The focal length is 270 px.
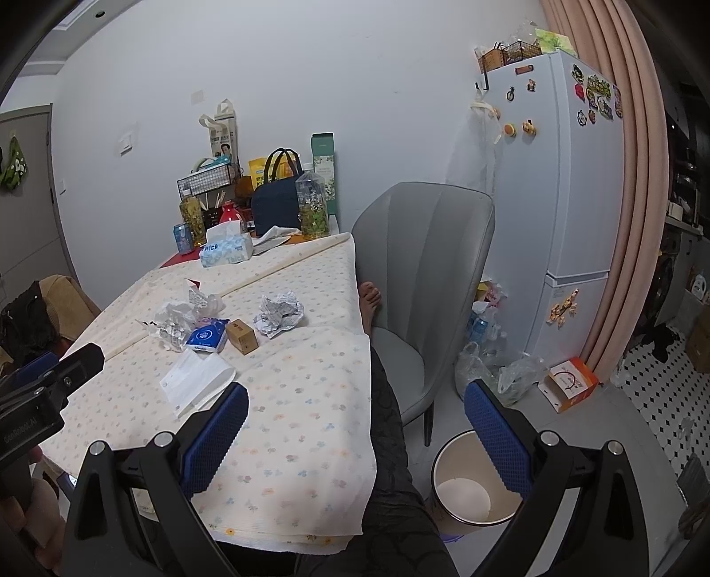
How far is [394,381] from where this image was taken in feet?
2.234

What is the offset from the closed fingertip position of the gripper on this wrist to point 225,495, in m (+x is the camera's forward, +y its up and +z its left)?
(0.051, -0.135, 0.118)

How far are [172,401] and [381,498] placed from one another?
288mm

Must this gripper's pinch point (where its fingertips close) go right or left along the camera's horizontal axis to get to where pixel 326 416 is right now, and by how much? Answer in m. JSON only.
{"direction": "left", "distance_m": 0.030}

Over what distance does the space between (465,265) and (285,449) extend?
468mm

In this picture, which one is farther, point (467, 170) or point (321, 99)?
point (467, 170)

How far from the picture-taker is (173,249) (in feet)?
3.840

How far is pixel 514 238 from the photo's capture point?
3.295 feet

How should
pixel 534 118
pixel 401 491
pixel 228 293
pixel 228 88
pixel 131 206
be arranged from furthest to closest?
pixel 131 206 → pixel 228 88 → pixel 534 118 → pixel 228 293 → pixel 401 491

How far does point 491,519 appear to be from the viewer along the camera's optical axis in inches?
18.36

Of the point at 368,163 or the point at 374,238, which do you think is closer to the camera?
the point at 374,238

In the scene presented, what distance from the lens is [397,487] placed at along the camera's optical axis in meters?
0.301

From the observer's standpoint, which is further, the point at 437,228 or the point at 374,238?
the point at 374,238

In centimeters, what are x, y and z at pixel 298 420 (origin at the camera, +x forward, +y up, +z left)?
(25.9, -11.9, 5.8)

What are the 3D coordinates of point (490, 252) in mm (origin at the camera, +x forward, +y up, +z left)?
(1214, 258, -669)

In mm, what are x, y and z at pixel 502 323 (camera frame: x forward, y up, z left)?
(1181, -91, -715)

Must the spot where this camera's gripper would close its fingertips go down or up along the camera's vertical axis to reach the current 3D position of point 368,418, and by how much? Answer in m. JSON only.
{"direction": "down", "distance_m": 0.090}

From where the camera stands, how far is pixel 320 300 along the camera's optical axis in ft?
1.550

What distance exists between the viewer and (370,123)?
988 millimetres

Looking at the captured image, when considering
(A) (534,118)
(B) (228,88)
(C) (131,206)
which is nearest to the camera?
(A) (534,118)

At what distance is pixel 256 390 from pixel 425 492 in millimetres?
812

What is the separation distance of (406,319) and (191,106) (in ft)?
4.366

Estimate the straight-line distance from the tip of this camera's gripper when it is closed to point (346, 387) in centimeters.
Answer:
18.3

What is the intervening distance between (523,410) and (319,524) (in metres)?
1.167

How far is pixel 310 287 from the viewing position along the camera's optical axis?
51.8 cm

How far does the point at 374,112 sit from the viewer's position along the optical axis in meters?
0.964

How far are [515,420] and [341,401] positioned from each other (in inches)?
9.05
